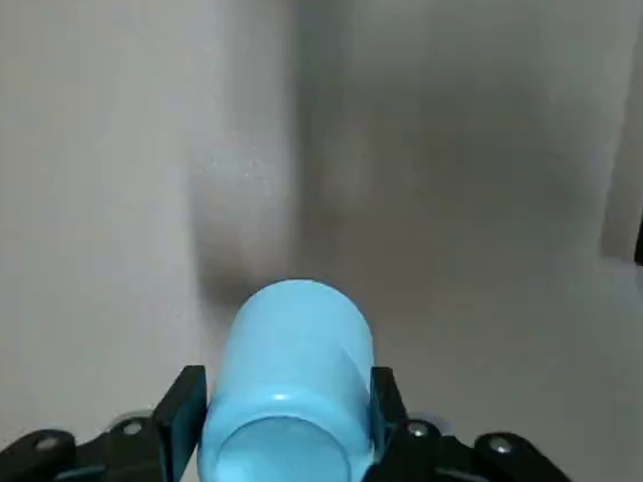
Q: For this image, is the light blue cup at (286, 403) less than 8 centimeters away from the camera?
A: No
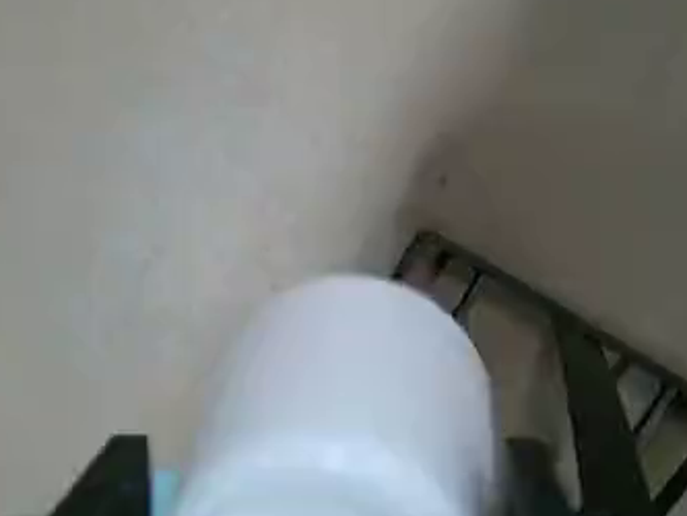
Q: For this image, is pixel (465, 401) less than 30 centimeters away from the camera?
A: Yes
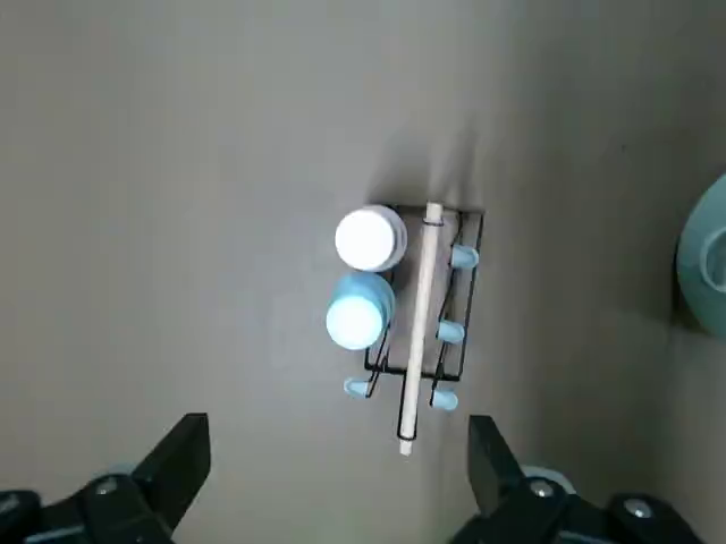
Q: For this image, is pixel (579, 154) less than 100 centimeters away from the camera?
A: Yes
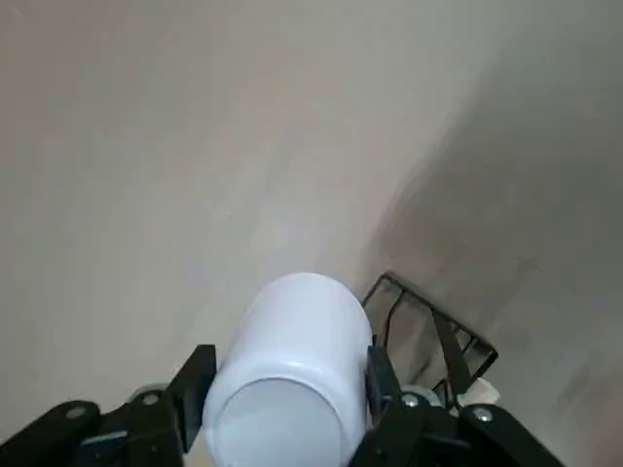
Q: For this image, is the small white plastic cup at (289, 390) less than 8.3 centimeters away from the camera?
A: No
